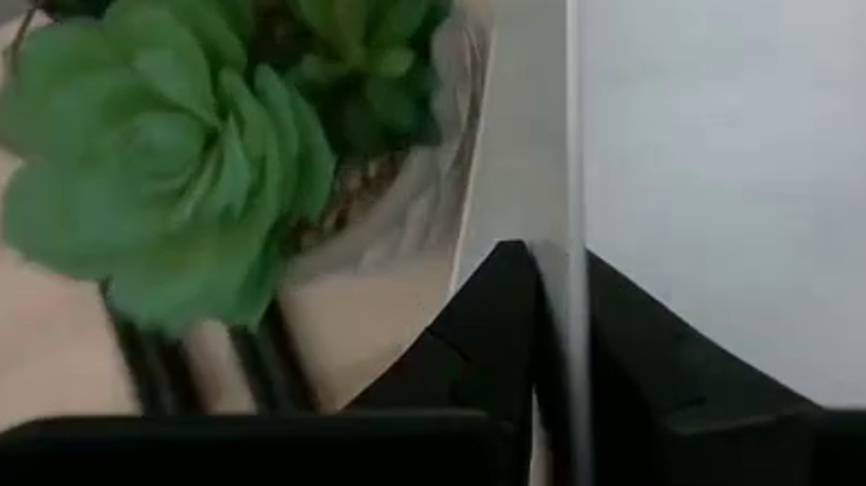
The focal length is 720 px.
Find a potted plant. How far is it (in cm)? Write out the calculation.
Position in the image: (230, 109)
Edge pixels: (15, 42), (467, 22)
Size in pixels = sqrt((467 - 15)^2 + (42 - 22)^2) = 452 px
True size ≈ 12.2 cm
Depth = focal length * true size / size in pixels = 720 * 12.2 / 452 = 19.4 cm
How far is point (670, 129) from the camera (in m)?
0.171
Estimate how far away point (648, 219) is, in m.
0.164
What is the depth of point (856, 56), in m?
0.179
